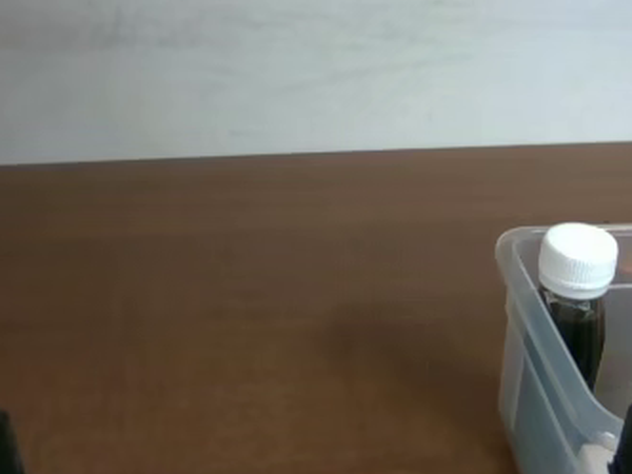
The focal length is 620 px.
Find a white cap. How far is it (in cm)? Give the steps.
Pixel: (577, 261)
Edge pixels: (542, 255), (615, 267)
Apparent span = sqrt((615 - 542)^2 + (267 - 255)^2) = 74 px
Real span ≈ 2.9 cm
Distance = focal length * real span / apparent span = 620 * 2.9 / 74 = 24.3 cm
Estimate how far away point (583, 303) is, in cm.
25.5
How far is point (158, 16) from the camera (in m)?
0.567
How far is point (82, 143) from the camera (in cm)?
62.0
